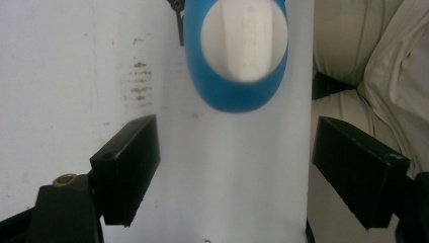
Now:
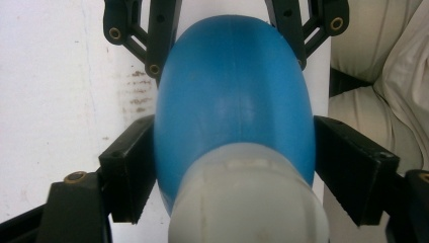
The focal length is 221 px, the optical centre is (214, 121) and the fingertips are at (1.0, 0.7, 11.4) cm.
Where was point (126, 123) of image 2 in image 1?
[127, 109]
